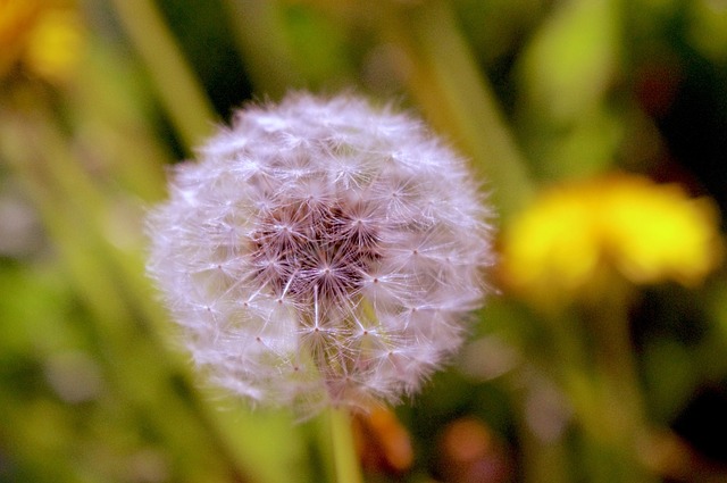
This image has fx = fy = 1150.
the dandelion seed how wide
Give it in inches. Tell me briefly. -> The dandelion seed is approximately 1.7 inches in width.
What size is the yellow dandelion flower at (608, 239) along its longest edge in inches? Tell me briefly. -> End to end, the yellow dandelion flower at (608, 239) spans about 1.5 inches.
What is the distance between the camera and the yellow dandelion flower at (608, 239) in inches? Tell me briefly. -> The yellow dandelion flower at (608, 239) lies at roughly 8.0 inches from the camera.
